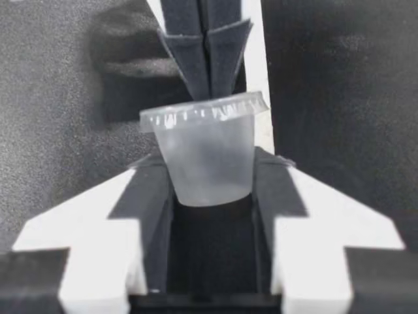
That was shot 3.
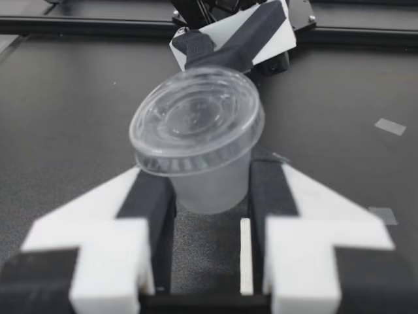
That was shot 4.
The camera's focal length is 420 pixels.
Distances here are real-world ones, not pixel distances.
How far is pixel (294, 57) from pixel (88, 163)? About 0.283 metres.
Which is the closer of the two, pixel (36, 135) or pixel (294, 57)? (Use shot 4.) Pixel (36, 135) is closer.
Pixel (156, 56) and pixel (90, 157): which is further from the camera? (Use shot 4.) That's pixel (156, 56).
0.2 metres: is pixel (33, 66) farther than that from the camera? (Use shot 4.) yes
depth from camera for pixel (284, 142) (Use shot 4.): 0.377 metres from the camera.
